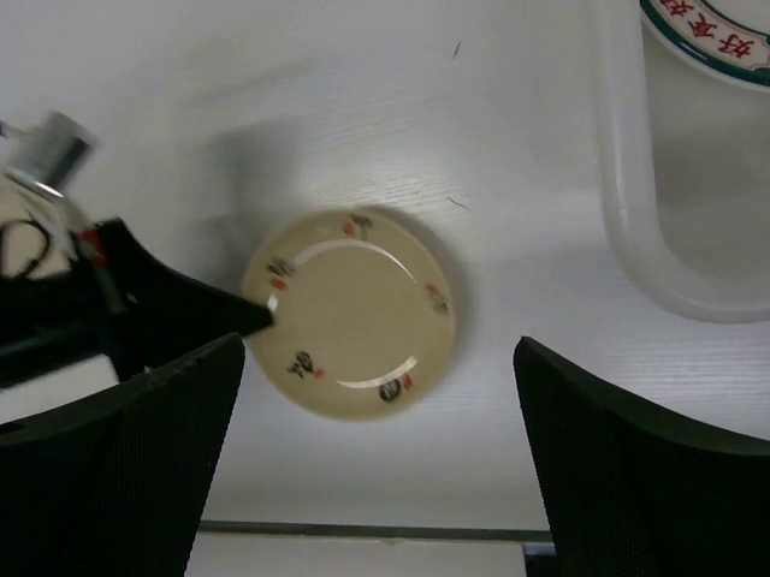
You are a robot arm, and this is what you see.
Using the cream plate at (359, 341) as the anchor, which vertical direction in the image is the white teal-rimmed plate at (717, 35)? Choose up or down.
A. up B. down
A
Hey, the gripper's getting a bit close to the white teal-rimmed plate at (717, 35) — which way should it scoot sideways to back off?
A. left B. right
A
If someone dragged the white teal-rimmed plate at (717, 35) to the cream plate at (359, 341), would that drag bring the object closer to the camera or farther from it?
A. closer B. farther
B
